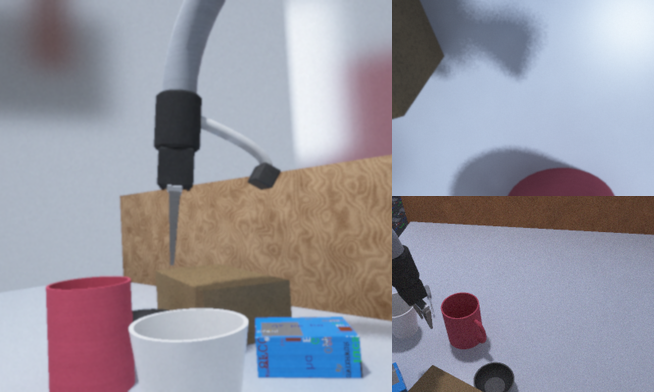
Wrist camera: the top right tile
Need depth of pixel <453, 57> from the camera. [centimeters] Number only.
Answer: 21.5
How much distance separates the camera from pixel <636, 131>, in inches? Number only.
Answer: 9.2
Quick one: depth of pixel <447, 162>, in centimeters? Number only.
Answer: 24.9
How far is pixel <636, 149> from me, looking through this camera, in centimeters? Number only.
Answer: 23.9
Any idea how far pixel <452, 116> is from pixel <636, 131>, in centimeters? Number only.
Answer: 12.3
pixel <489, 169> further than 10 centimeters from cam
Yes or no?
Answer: Yes.
